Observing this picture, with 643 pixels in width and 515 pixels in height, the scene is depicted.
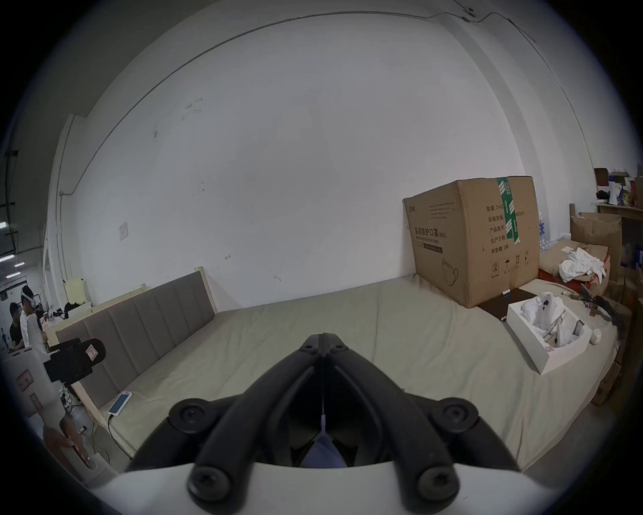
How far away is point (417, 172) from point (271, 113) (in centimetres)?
109.9

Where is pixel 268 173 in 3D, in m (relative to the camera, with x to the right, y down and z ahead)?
(-0.350, -0.562, 1.154)

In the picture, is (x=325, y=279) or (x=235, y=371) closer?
(x=235, y=371)

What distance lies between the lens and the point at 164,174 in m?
1.20

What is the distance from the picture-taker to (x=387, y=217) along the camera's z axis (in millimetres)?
1156

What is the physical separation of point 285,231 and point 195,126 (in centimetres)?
125.0

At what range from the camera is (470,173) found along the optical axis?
1028 mm

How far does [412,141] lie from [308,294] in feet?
4.20

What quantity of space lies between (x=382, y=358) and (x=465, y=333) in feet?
0.96

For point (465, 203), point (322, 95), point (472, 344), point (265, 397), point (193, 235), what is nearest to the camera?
point (265, 397)

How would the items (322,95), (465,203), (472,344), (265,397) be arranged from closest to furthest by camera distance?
1. (265,397)
2. (472,344)
3. (465,203)
4. (322,95)

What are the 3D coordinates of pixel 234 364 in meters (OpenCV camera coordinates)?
(-0.336, 0.412, 0.612)

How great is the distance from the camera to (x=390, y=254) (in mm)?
1191

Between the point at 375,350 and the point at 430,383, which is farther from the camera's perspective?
the point at 375,350

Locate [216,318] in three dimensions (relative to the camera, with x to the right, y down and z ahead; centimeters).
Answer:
(-75.3, 43.3, 119.5)

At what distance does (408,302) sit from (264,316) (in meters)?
0.79

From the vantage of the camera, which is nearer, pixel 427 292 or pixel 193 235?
pixel 427 292

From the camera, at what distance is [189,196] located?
1.21 metres

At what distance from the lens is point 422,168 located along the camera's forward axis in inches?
42.18

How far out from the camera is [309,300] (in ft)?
3.83

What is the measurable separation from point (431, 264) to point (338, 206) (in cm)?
65.2

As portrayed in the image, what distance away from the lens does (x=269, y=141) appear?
3.664 ft

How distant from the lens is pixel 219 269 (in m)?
1.29
